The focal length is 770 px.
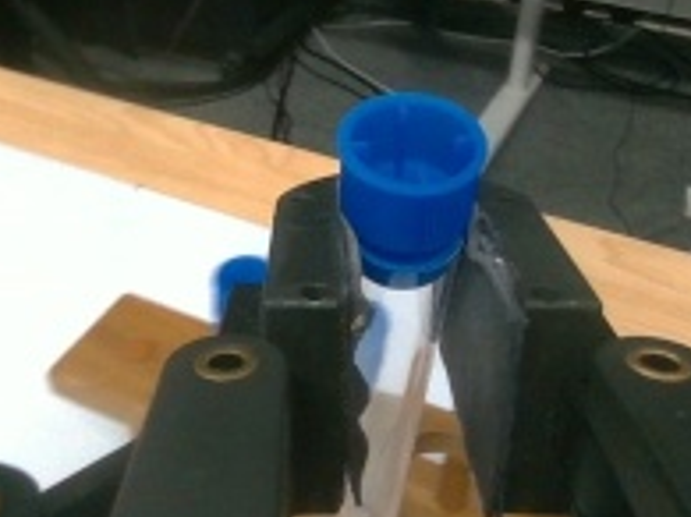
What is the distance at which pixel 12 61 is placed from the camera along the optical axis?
5.126ft

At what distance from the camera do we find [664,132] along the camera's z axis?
1637 millimetres

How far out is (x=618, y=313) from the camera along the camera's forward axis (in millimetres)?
374

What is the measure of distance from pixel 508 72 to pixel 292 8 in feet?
1.784

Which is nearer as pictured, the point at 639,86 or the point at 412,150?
the point at 412,150

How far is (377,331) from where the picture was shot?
0.095m

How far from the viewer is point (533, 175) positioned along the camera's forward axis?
150.9cm

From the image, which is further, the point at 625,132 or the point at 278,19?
the point at 278,19

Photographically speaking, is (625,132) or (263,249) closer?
(263,249)

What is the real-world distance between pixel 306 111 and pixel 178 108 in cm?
27.9

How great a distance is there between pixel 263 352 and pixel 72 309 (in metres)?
0.290

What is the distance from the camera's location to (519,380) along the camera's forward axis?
3.14 inches

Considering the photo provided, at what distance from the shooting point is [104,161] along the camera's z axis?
460 millimetres

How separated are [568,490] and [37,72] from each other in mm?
1700

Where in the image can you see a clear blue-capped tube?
(412, 182)

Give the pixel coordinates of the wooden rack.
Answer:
(157, 366)

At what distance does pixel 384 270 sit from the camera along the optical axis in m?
0.091

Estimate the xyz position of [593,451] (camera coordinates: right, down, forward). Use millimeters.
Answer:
(24, 18, 76)

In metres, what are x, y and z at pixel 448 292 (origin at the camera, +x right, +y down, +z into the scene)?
(0.013, 0.004, 0.097)
